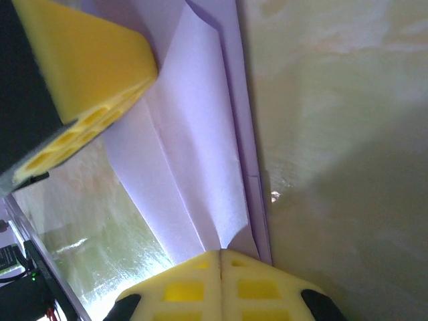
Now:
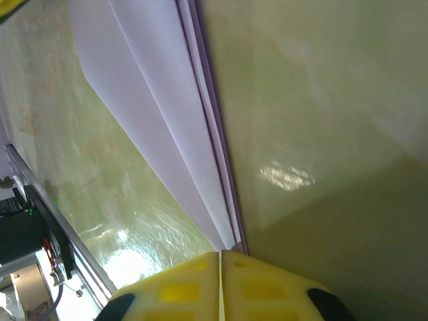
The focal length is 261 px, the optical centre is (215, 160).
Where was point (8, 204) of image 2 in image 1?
[3, 255]
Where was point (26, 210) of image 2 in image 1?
[28, 273]
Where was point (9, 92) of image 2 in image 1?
hidden
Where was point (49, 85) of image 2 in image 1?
[74, 183]
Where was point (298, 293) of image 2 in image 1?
on the gripper
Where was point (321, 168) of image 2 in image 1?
out of view
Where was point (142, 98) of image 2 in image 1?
hidden
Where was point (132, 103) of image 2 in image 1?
hidden
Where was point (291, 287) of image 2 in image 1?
on the gripper
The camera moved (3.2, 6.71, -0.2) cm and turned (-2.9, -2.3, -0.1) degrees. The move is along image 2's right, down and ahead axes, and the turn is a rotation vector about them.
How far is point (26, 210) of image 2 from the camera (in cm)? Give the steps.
Match in image 1: (28, 273)
Lens distortion: small
Without the rotation = (28, 273) rotated by (2.9, 2.3, 0.1) degrees = (47, 255)
Disparity in y = 255 - 210 = 45 px
Pixels from centre = 255 - 160 = 95 px
Depth = (focal length * move down - pixels from centre * move ahead) / disparity = (261 * 6.71 - 95 * (-0.2)) / 45 = (1751.31 - (-19)) / 45 = 1770.31 / 45 = 39.3 cm
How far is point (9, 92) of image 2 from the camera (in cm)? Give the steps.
Match in image 1: hidden, so can't triangulate
Depth ~ 35.8 cm
